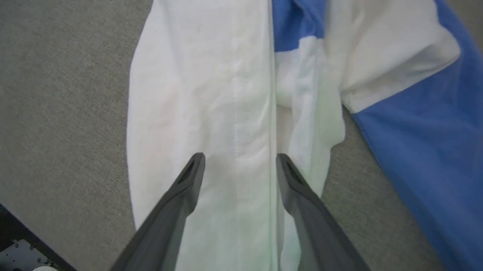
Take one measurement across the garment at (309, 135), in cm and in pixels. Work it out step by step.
Actual size: about 20.9 cm
Opposite edges: (127, 135), (426, 135)
Size in pixels = 426 - 127 = 299 px
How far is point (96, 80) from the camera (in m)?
0.146
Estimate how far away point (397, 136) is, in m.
0.124
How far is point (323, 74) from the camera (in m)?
0.111
